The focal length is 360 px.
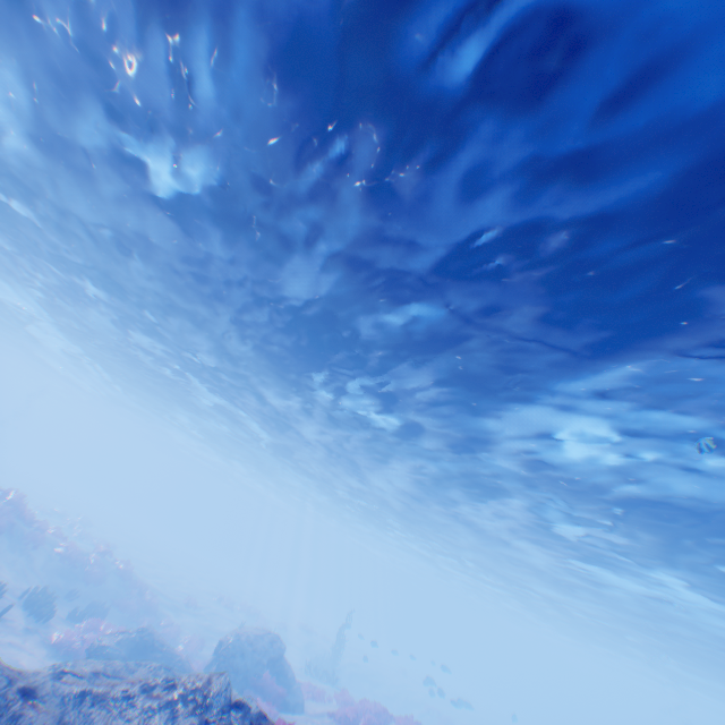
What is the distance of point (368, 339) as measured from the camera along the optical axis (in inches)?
470

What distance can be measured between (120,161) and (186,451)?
210 feet

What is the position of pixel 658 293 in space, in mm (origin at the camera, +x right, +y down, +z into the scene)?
(5513, -1275, 6746)

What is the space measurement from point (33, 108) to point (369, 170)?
31.9ft

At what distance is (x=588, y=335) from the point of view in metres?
8.17

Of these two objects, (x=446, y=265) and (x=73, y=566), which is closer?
(x=446, y=265)

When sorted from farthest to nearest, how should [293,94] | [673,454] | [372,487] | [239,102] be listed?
[372,487], [673,454], [239,102], [293,94]

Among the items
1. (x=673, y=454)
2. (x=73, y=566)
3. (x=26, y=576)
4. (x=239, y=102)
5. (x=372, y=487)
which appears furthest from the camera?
(x=372, y=487)

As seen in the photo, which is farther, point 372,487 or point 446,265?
point 372,487

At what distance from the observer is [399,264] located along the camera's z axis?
8781 millimetres

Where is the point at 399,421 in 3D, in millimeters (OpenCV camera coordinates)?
(1652, 2669, 16266)

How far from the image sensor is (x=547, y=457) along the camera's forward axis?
1332cm

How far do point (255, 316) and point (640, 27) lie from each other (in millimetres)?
12304

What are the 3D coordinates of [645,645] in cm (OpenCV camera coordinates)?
(2683, 2683, 3441)

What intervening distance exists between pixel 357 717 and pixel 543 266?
2048 cm

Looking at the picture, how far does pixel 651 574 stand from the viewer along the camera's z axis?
1866 centimetres

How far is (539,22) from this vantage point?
15.0 feet

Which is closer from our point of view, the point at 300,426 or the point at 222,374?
the point at 222,374

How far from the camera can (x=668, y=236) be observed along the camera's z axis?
591cm

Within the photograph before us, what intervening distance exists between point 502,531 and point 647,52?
2482 cm

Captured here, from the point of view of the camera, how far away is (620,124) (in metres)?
5.04

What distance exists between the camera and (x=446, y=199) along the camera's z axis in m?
6.97

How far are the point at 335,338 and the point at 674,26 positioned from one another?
1014 centimetres
